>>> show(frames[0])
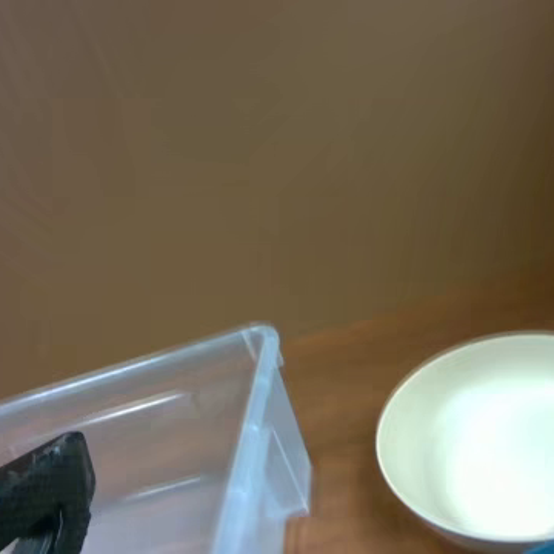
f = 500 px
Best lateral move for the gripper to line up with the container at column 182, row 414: left.
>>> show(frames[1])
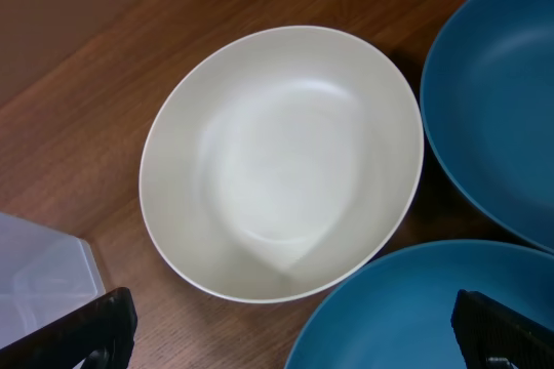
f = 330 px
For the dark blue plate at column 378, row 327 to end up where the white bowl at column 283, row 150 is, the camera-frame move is 0.062 metres to the left, 0.117 metres up and 0.071 metres forward.
